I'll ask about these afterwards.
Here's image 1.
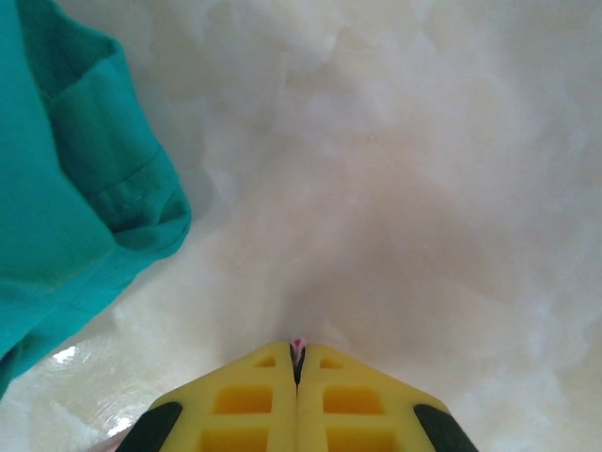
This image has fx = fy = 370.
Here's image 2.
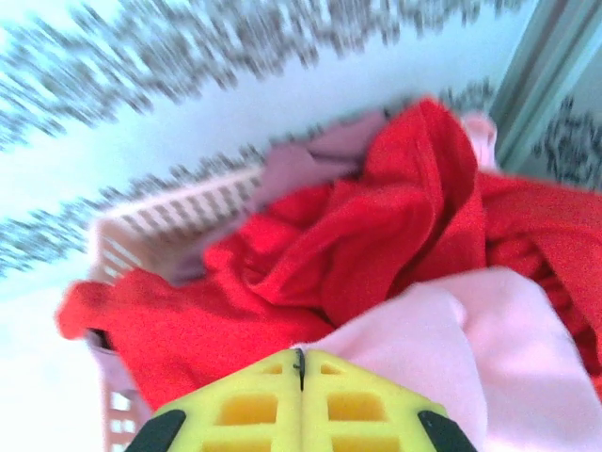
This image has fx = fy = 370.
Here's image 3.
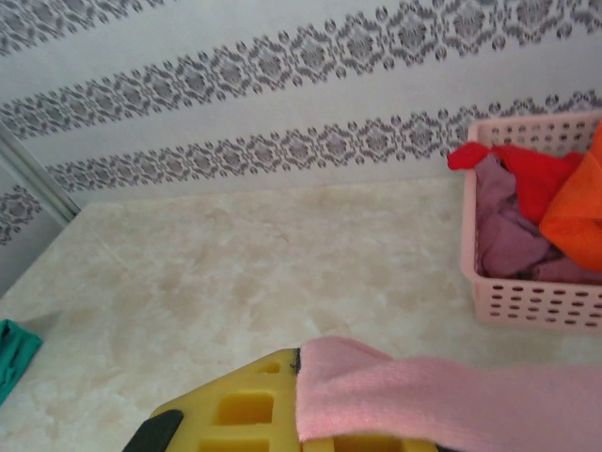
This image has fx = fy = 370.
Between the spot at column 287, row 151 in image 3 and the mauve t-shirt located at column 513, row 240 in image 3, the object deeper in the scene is the spot at column 287, row 151 in image 3.
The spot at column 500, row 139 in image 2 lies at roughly 14.2 inches from the camera.
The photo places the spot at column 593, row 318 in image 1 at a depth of 3.8 inches.
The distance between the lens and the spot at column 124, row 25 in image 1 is 3.5 inches.
